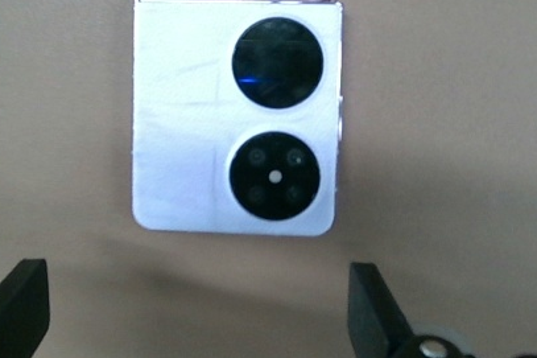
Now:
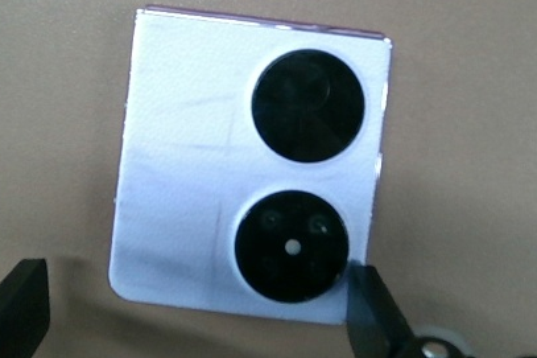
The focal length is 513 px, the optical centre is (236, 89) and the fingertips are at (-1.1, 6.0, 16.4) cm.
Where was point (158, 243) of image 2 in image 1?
[169, 183]
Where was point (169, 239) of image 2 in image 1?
[177, 179]
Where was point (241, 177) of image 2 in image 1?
[230, 125]
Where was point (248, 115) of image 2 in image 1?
[230, 75]
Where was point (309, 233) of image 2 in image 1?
[287, 164]
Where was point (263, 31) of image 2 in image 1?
[235, 6]
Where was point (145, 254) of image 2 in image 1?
[160, 192]
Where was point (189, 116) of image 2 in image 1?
[184, 80]
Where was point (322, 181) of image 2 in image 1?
[294, 122]
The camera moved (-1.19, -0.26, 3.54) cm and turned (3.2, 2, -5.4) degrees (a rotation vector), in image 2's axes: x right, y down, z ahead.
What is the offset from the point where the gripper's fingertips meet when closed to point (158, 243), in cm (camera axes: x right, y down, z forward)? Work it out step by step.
In image 1: (169, 183)
Lens distortion: small
With the camera's turn undone = (169, 183) rotated by (-3.2, -2, 5.4) degrees = (140, 206)
Parallax in y = 206 − 243 = -37 px
Pixels from centre = 206 − 89 = 117 px
Depth = (focal length × move down − pixels from centre × move ahead) / parallax = (513 × (-0.26) − 117 × 3.54) / (-37) = (-133.38 − 414.18) / (-37) = -547.56 / (-37) = 14.8 cm
Right of the camera = (x − centre x) × depth / focal length = (158 − 236) × 14.8 / 513 = -2.3 cm
Down from the camera = (y − centre y) × depth / focal length = (243 − 89) × 14.8 / 513 = 4.4 cm
From the fingertips = (right, down, depth) − fingertips = (-2.3, 4.4, 14.8) − (-1.1, 6.0, 16.4) = (-1.2, -1.6, -1.6) cm
Between the fingers? maybe
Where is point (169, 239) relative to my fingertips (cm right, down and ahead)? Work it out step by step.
In image 1: (177, 179)
Lens distortion: small
With the camera's turn undone = (177, 179) rotated by (-3.2, -2, 5.4) degrees = (148, 202)
Parallax in y = 202 − 239 = -37 px
Pixels from centre = 202 − 89 = 113 px
Depth = (focal length × move down − pixels from centre × move ahead) / parallax = (513 × (-0.26) − 113 × 3.54) / (-37) = (-133.38 − 400.02) / (-37) = -533.4 / (-37) = 14.4 cm
Right of the camera = (x − centre x) × depth / focal length = (169 − 236) × 14.4 / 513 = -1.9 cm
Down from the camera = (y − centre y) × depth / focal length = (239 − 89) × 14.4 / 513 = 4.2 cm
From the fingertips = (right, down, depth) − fingertips = (-1.9, 4.2, 14.4) − (-1.1, 6.0, 16.4) = (-0.8, -1.8, -2.0) cm
Between the fingers? no
